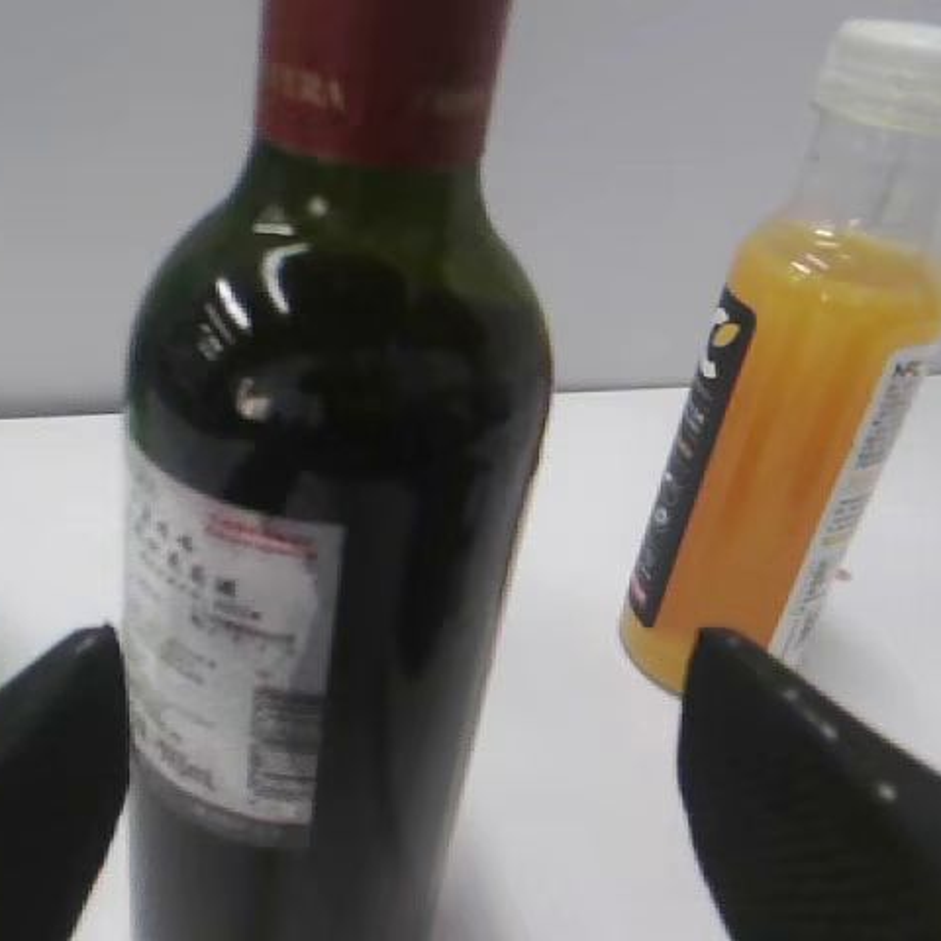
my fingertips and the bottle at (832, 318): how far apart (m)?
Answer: Estimated at 0.144 m.
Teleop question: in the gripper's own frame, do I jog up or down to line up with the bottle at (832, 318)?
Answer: The gripper should go up.
